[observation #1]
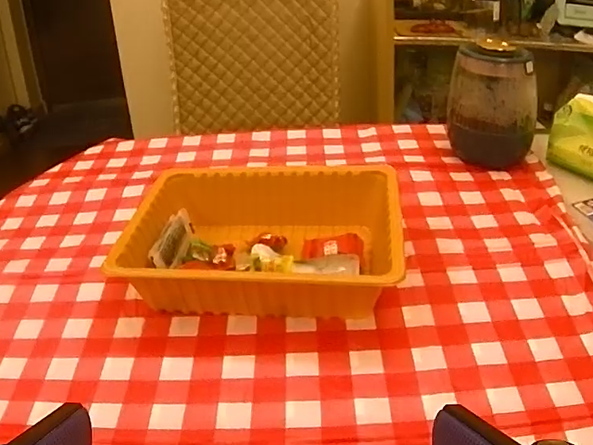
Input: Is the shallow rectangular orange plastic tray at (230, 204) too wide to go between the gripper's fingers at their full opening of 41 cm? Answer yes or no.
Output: no
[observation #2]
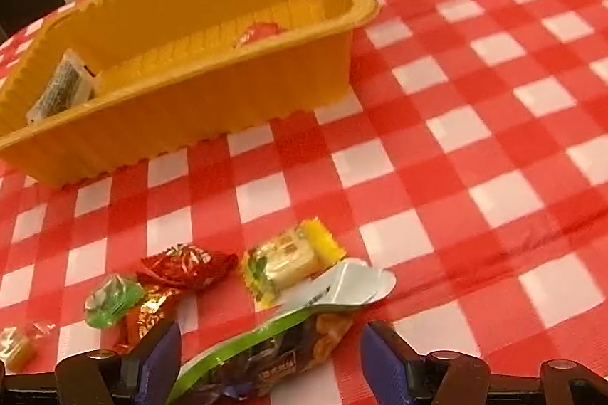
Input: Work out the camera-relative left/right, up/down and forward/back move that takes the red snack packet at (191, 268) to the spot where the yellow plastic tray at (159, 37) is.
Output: 6 cm left; 18 cm up; 20 cm forward
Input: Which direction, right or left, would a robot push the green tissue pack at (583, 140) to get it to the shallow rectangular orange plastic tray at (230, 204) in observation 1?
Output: left
